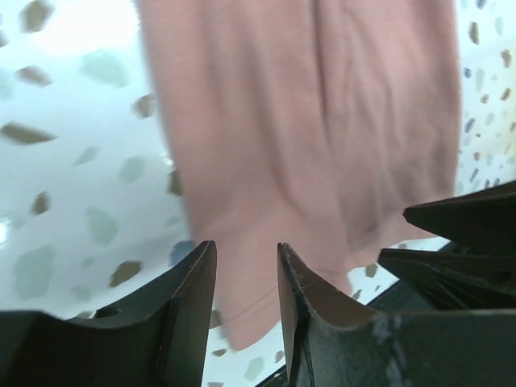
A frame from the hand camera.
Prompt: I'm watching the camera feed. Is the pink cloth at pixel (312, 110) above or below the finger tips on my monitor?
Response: above

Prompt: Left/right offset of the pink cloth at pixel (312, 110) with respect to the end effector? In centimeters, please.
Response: 4.0 centimeters right

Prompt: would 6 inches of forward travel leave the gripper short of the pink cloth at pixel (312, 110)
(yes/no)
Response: no

